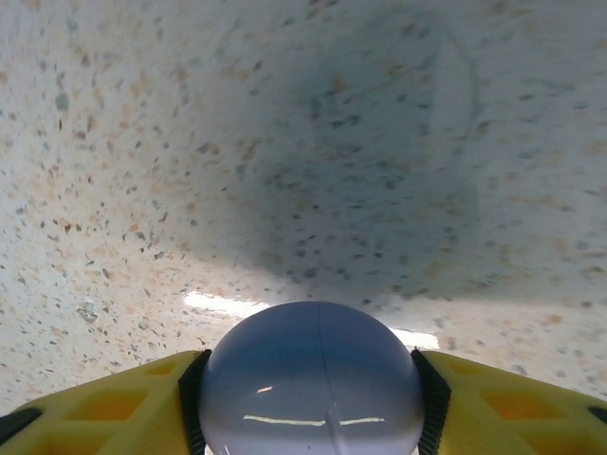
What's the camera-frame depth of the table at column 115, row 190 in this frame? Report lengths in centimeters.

11.1

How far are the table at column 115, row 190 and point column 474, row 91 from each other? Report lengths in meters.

0.102

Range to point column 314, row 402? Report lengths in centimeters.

7.1

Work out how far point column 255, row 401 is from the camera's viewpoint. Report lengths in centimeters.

7.2

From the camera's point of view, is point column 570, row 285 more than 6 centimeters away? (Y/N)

Y

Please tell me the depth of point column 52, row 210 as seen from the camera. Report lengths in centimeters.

11.8

